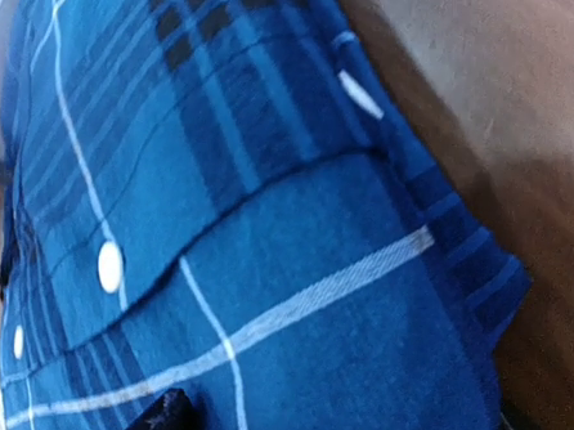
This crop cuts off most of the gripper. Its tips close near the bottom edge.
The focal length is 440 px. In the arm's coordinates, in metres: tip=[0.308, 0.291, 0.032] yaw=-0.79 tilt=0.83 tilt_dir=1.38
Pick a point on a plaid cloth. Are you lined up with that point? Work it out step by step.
Plaid cloth: at (198, 117)
Going straight down, the gripper lands at: (331, 416)
Offset right in the picture: about -0.012 m
Offset up in the picture: about 0.065 m
Picture right, in the arm's axes = (cos(yaw), sin(yaw)) = (cos(-0.79), sin(-0.79)) = (0.704, -0.710)
Picture up, in the arm's axes = (-sin(yaw), cos(yaw)) = (0.710, 0.704)
Move = offset right * picture right + offset up * picture up = -0.012 * (0.704, -0.710) + 0.065 * (0.710, 0.704) = (0.038, 0.054) m
Target = tip + move = (0.308, 0.291) + (0.038, 0.054) = (0.346, 0.345) m
Distance to move = sqrt(0.038^2 + 0.054^2) = 0.066 m
Lined up (within 0.02 m)? 0.066 >= 0.02, so no
